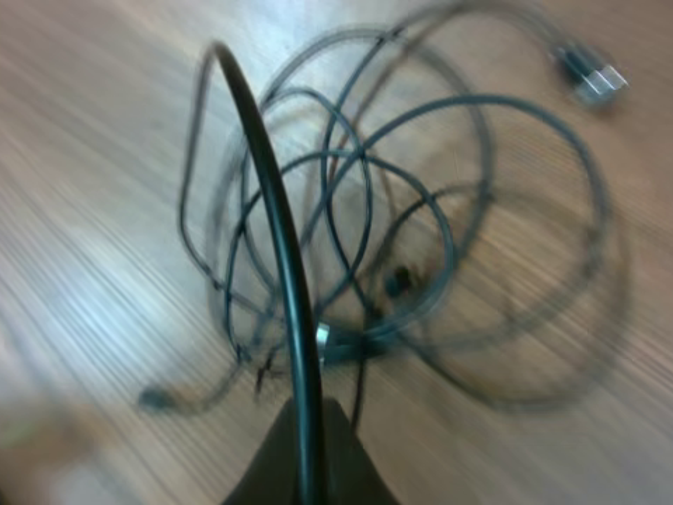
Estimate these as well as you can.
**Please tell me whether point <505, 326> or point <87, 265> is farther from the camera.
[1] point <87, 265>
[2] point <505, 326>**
1

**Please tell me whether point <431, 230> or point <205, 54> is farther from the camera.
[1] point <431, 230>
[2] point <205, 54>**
2

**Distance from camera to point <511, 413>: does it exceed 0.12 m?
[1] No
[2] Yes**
2

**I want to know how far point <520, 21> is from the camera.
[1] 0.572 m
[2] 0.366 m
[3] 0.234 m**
3

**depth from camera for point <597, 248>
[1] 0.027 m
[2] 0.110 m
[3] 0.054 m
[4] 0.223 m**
4

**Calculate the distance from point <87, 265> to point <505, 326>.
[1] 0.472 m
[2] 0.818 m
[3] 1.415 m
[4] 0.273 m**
4

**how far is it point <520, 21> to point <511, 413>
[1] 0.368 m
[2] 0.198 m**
2

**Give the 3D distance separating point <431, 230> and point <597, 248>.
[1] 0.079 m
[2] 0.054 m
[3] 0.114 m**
1

